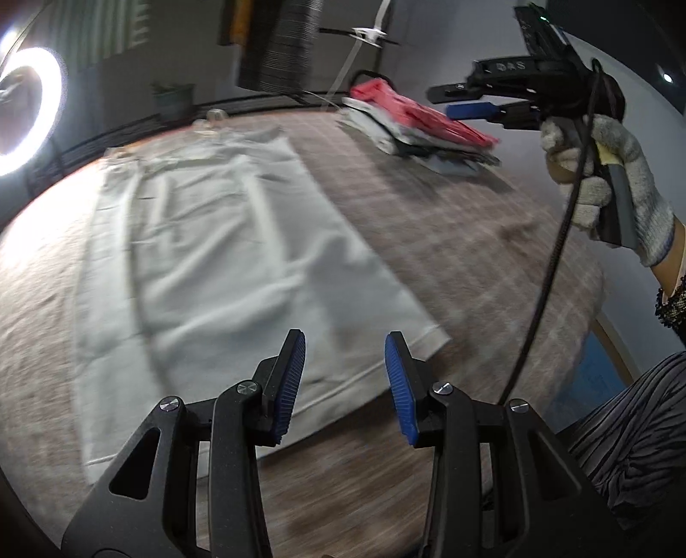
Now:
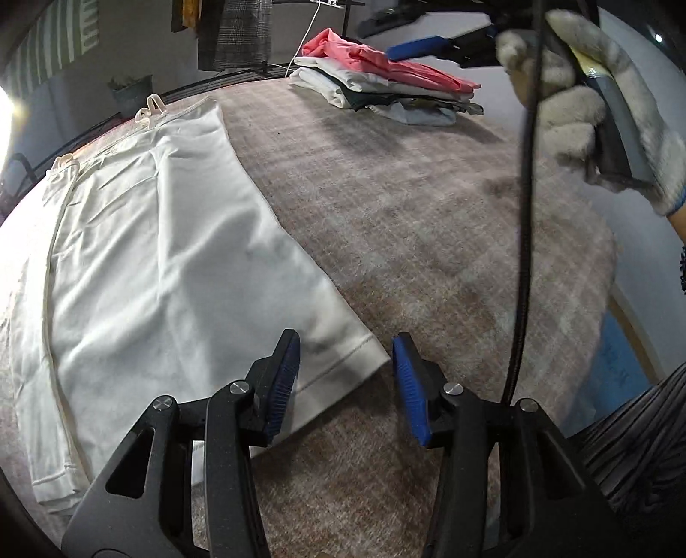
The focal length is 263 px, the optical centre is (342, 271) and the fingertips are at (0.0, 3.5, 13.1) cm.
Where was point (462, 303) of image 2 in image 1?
[485, 312]
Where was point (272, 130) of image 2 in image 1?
[337, 167]
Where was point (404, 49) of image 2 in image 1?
[458, 110]
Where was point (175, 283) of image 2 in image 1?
[300, 282]
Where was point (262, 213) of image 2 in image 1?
[354, 240]
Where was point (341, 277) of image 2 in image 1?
[413, 289]
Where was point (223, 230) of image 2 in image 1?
[326, 249]
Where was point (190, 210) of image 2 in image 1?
[292, 228]
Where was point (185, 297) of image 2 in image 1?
[310, 293]
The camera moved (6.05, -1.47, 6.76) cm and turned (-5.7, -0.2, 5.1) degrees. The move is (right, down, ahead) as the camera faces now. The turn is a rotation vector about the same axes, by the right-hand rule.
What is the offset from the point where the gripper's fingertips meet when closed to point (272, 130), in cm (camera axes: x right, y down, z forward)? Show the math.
Match in image 1: (337, 167)
Lens distortion: too large to triangulate
Depth by eye ≈ 25.8 cm
Right of the camera ≈ -7.9 cm
Down from the camera ≈ -15.8 cm
From the fingertips = (right, down, depth) - fingertips = (-7.9, -15.8, 25.8) - (0.0, 3.5, 13.1) = (-7.9, -19.3, 12.7) cm
Between the fingers? no
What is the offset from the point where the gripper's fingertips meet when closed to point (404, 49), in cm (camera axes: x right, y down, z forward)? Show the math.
Match in image 1: (458, 110)
Lens distortion: too large to triangulate
Depth by eye ≈ 16.7 cm
Right of the camera ≈ 5.5 cm
Down from the camera ≈ -19.8 cm
From the fingertips = (right, down, depth) - fingertips = (5.5, -19.8, 16.7) - (0.0, 3.5, 13.1) = (5.5, -23.3, 3.6) cm
Between the fingers? no
